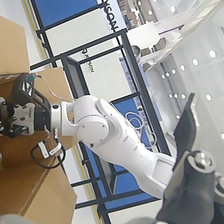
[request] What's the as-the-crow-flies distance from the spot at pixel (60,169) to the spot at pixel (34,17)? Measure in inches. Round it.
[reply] Around 124 in
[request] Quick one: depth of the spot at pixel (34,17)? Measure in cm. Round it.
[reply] Around 316 cm
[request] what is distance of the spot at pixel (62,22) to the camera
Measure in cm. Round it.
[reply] Around 316 cm
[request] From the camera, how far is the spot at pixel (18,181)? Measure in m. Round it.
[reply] Around 0.49 m
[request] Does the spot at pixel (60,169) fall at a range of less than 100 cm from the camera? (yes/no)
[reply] Yes
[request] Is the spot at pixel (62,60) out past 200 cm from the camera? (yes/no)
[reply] No
